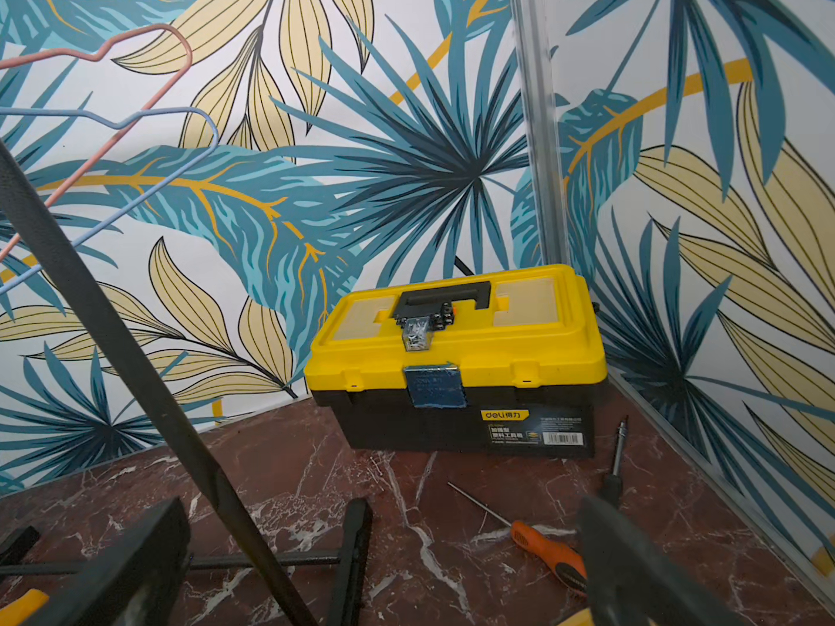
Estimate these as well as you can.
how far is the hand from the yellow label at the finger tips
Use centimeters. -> about 41.4 cm
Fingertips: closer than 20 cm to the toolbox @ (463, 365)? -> no
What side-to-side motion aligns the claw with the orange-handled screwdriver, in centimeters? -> 17.2 cm right
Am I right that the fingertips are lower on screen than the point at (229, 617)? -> no
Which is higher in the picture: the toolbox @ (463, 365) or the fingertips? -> the toolbox @ (463, 365)
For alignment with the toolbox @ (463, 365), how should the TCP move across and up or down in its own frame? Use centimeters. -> 9.3 cm right, then 17.7 cm down
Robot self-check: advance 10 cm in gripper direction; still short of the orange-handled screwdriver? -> yes
